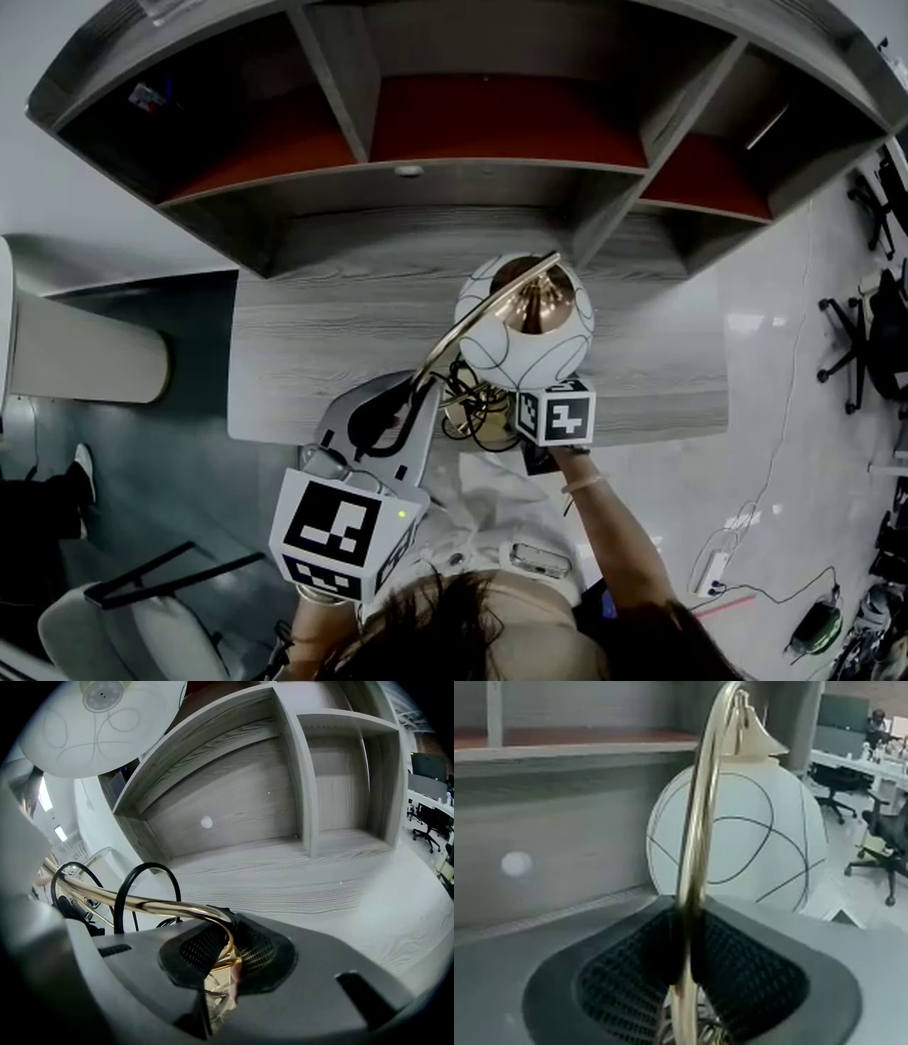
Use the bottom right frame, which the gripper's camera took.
<question>What is the distance between the camera and the point at (591, 694)? A rough figure will do.</question>
<answer>Approx. 0.30 metres</answer>
<question>Depth estimate for the point at (553, 780), please. A rough figure will do.</question>
<answer>Approx. 0.35 metres</answer>
<question>From the point at (569, 804), how far is the point at (852, 779)? A rough figure will do.</question>
<answer>Approx. 2.98 metres</answer>
<question>Looking at this photo, what's the depth of the point at (518, 750)? A rough figure will do.</question>
<answer>Approx. 0.20 metres</answer>
<question>Between the point at (546, 697) and the point at (852, 779), how much farther out is the latter? A rough figure will do.</question>
<answer>Approx. 2.18 metres</answer>
<question>camera to the point at (569, 804) longer than camera to the point at (854, 825)? Return a boolean.</question>
<answer>False</answer>
<question>How far would I have to move to get from the point at (553, 780) to the point at (854, 825) in a straight line? A rough figure will do.</question>
<answer>Approx. 2.99 metres</answer>
<question>How much distance lies between the point at (546, 697) and the point at (591, 694), point to point? A rough figure will do.</question>
<answer>Approx. 0.06 metres</answer>
